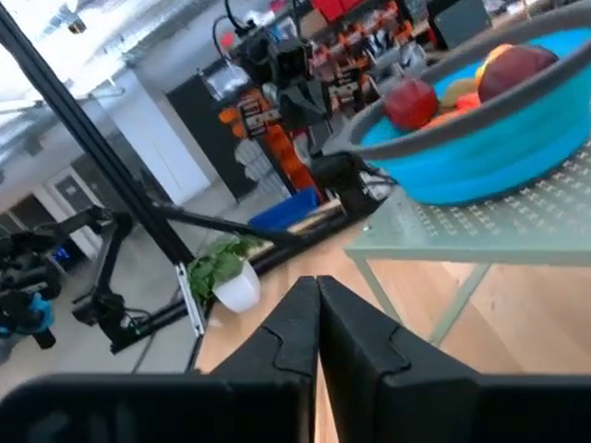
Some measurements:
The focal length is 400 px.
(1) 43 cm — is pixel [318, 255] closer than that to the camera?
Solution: No.
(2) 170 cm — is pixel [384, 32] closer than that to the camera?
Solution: No.
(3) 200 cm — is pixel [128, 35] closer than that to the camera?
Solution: No.
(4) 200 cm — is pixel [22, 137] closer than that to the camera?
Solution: No.
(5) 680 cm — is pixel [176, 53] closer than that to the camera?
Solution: Yes.
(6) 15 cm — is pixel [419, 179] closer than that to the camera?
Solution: No.
